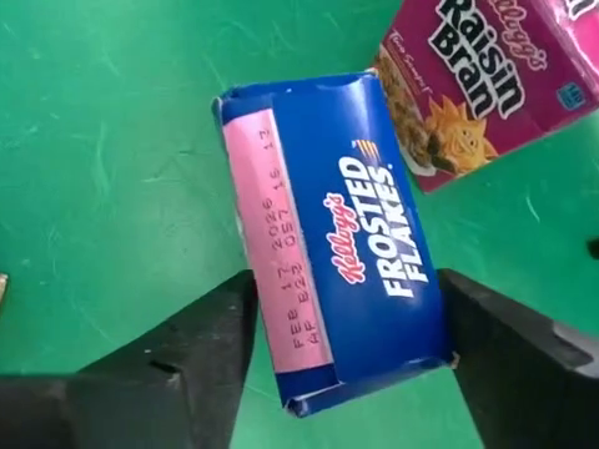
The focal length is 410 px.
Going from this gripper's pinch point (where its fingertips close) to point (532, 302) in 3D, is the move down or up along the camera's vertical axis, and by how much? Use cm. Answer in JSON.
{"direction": "down", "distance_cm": 2.5}

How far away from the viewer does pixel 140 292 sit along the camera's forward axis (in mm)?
198

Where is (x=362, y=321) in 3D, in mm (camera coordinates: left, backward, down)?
(-13, -82, 20)

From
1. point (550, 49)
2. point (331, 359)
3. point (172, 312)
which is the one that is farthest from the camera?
point (172, 312)

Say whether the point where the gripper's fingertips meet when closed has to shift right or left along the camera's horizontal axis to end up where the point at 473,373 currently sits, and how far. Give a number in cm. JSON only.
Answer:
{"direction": "right", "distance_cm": 2.2}

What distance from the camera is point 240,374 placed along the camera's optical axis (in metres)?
0.090

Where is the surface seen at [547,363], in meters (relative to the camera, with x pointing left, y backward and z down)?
(-0.038, -0.061, 0.022)

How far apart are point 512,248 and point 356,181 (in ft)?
0.562

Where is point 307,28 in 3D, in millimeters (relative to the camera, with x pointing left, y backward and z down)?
(-5, -228, -112)

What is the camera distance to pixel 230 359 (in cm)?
8.2

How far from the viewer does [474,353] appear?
3.28 inches

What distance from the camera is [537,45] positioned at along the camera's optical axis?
111 millimetres

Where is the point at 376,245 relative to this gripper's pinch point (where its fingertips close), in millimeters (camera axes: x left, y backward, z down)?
(-1, 24, -14)

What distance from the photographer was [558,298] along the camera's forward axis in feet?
0.709

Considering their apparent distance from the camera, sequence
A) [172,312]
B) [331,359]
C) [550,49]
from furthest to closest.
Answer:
[172,312], [550,49], [331,359]

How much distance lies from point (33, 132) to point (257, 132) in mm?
174

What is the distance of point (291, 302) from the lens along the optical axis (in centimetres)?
8.4

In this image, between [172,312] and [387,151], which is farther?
[172,312]

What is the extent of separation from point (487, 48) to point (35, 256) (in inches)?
8.31

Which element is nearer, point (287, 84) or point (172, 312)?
point (287, 84)

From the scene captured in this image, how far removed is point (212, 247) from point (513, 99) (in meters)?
0.146

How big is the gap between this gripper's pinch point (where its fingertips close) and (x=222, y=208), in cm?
11.6

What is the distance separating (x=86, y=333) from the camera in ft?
0.632

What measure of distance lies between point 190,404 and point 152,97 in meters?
0.187

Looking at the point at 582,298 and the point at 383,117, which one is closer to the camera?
the point at 383,117

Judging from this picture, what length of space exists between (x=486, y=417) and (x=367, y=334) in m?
0.029

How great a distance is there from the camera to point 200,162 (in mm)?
211
